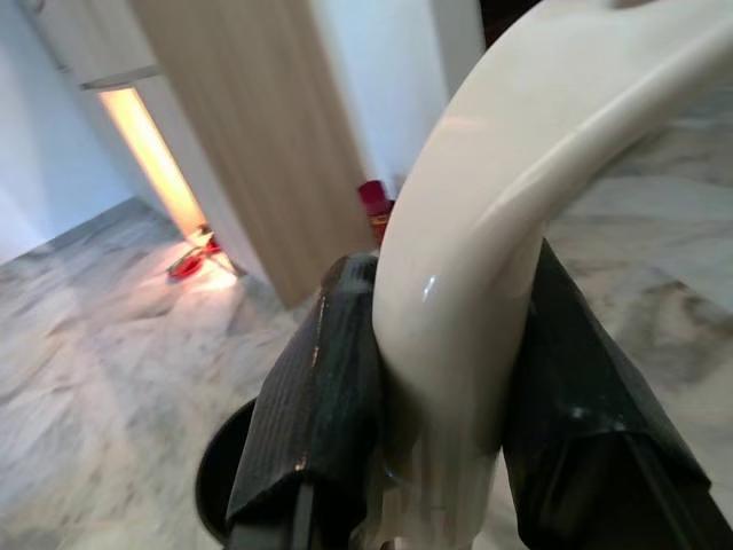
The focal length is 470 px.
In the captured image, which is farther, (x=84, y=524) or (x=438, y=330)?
(x=84, y=524)

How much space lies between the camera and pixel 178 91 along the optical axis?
104.8 centimetres

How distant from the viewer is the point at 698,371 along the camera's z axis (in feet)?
2.94

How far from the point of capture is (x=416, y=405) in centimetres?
6.4

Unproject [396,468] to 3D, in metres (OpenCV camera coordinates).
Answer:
(0.004, 0.032, 0.074)

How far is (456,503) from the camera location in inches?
3.09

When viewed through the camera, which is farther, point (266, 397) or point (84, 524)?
point (84, 524)

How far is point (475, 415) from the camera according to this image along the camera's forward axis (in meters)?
0.07

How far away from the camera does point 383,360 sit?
0.209 feet

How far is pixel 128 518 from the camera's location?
3.203 ft

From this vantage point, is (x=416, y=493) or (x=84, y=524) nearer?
(x=416, y=493)

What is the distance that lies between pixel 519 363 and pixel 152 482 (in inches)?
46.73

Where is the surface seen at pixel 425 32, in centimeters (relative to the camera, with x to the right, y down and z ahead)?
(11.6, -48.8, 96.8)

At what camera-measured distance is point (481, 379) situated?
0.200 feet

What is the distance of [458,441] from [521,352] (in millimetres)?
16
